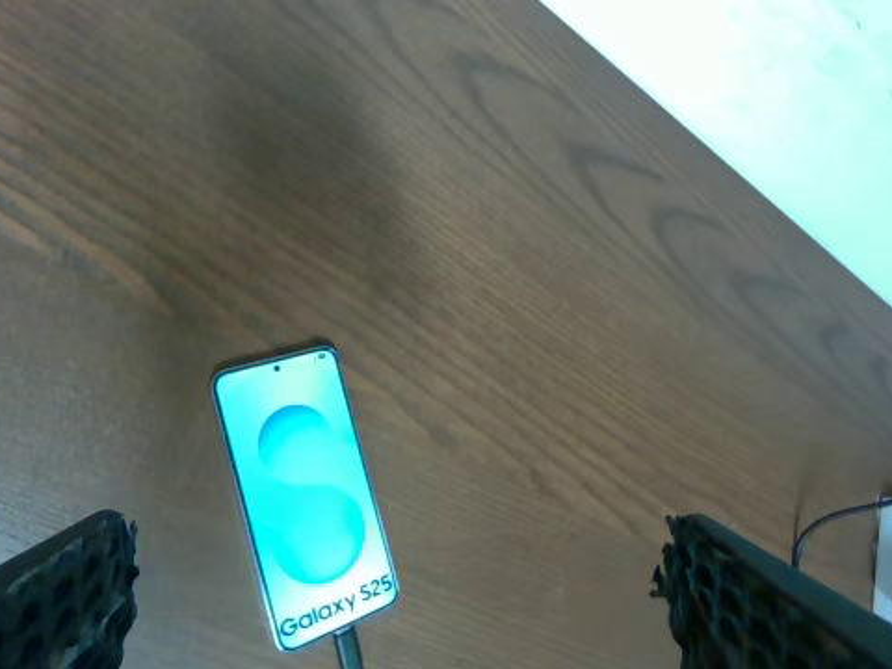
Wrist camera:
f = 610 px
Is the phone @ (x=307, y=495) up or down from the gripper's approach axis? down
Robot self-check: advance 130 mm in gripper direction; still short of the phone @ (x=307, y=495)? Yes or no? yes
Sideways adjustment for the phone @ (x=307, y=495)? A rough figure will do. left 47 mm
